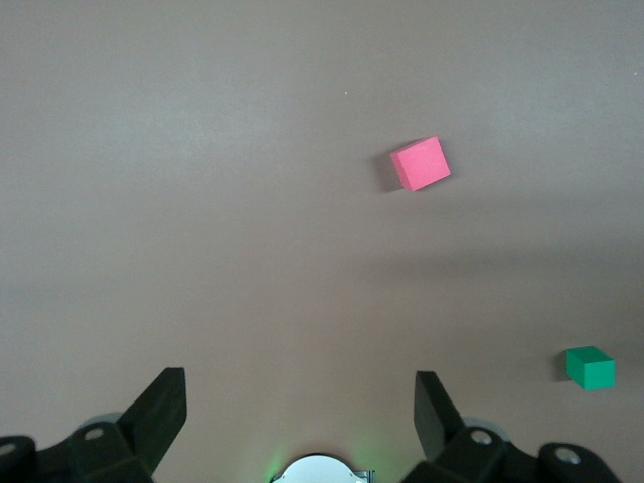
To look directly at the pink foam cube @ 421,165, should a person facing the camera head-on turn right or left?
Left

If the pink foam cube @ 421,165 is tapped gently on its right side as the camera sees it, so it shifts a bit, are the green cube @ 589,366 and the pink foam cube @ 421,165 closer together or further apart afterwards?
Further apart

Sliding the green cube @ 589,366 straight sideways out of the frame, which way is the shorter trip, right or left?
Right

